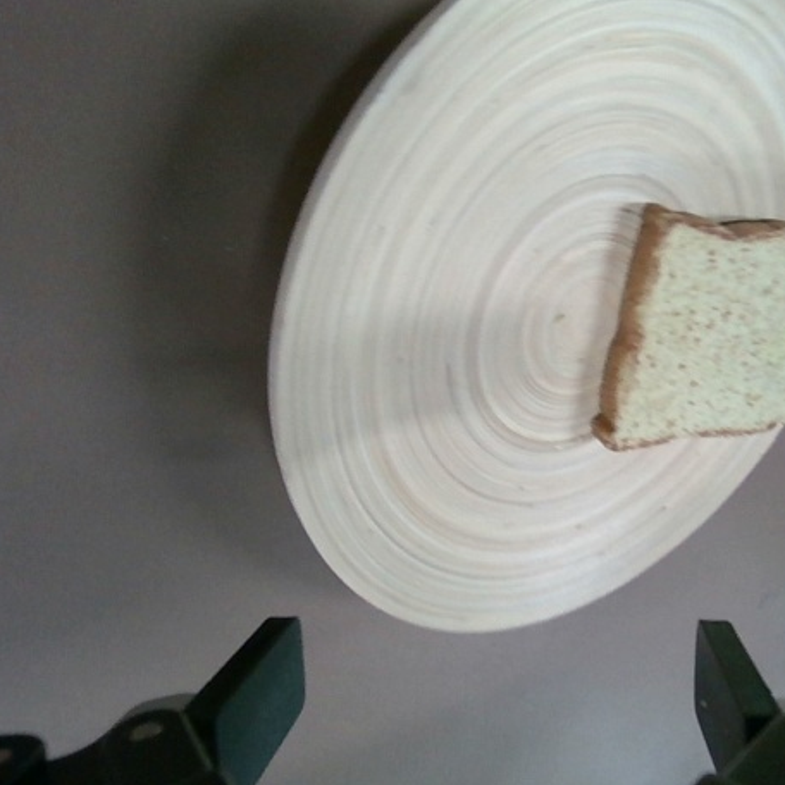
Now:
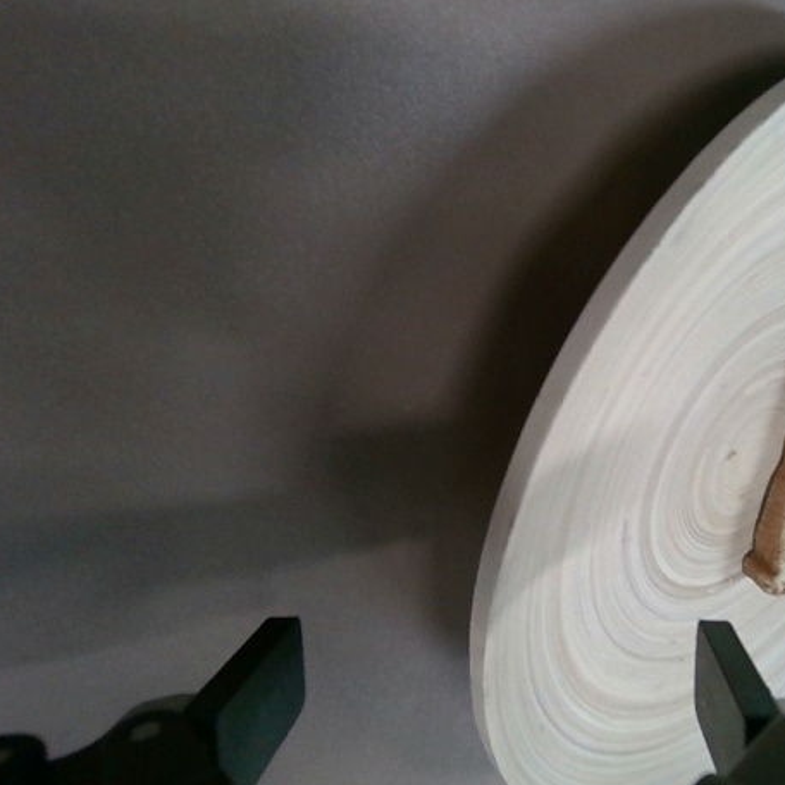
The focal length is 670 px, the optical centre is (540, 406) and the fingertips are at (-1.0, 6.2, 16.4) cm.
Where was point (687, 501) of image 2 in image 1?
[518, 357]
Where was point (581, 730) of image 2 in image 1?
[424, 550]
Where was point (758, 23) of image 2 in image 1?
out of view
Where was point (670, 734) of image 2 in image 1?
[524, 569]
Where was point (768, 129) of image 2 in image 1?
out of view
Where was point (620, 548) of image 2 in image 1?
[447, 391]
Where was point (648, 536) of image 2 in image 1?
[478, 384]
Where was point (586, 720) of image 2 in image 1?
[429, 542]
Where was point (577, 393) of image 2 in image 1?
[329, 218]
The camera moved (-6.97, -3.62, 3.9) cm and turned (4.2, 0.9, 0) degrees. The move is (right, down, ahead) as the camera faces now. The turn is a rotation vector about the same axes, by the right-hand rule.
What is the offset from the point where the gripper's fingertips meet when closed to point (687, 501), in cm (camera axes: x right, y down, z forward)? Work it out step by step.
In image 1: (518, 357)
Lens distortion: small
Without the rotation = (518, 357) rotated by (-4.2, -0.9, 0) degrees = (508, 406)
Disparity in x = 508 − 687 = -179 px
Pixels from centre = 508 − 540 = -32 px
Depth = (focal length × move right − pixels from centre × move ahead) ÷ disparity = (670 × (-6.97) − (-32) × 3.9) ÷ (-179) = (-4669.9 − (-124.8)) ÷ (-179) = -4545.1 ÷ (-179) = 25.4 cm
Right of the camera = (x − centre x) × depth ÷ focal length = (687 − 540) × 25.4 ÷ 670 = 5.6 cm
Down from the camera = (y − centre y) × depth ÷ focal length = (501 − 406) × 25.4 ÷ 670 = 3.6 cm
Offset = (right, down, depth) − fingertips = (5.6, 3.6, 25.4) − (-1.0, 6.2, 16.4) = (6.6, -2.6, 9.0) cm
Between the fingers? no
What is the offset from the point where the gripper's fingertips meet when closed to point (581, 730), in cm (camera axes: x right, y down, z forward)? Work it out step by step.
In image 1: (424, 550)
Lens distortion: small
Without the rotation = (424, 550) rotated by (-4.2, -0.9, 0) degrees = (411, 603)
Disparity in x = 411 − 581 = -170 px
Pixels from centre = 411 − 540 = -129 px
Depth = (focal length × move right − pixels from centre × move ahead) ÷ disparity = (670 × (-6.97) − (-129) × 3.9) ÷ (-170) = (-4669.9 − (-503.1)) ÷ (-170) = -4166.8 ÷ (-170) = 24.5 cm
Right of the camera = (x − centre x) × depth ÷ focal length = (581 − 540) × 24.5 ÷ 670 = 1.5 cm
Down from the camera = (y − centre y) × depth ÷ focal length = (730 − 406) × 24.5 ÷ 670 = 11.8 cm
Offset = (right, down, depth) − fingertips = (1.5, 11.8, 24.5) − (-1.0, 6.2, 16.4) = (2.5, 5.6, 8.1) cm
Between the fingers? no
